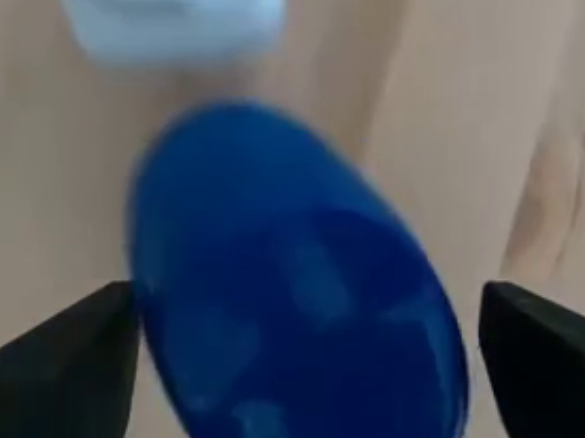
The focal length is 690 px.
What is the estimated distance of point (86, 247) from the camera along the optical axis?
17.4 cm

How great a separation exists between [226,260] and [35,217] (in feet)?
0.335

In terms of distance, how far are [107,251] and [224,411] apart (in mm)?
98

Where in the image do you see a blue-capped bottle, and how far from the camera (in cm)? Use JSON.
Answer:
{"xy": [296, 341], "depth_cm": 8.4}

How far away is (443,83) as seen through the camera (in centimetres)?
17.5

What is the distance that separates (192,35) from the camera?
109mm

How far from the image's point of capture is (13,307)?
17.4 cm

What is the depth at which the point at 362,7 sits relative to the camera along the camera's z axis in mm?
171

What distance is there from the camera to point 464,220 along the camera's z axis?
0.179 meters

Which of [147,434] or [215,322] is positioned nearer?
[215,322]

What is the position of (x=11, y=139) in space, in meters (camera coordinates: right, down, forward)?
(-0.071, -0.020, 0.169)

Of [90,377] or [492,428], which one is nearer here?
[90,377]

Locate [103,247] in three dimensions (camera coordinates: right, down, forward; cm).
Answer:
(-4.8, 0.7, 17.4)

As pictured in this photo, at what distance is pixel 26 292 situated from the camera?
174mm

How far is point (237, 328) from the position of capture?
3.36 inches
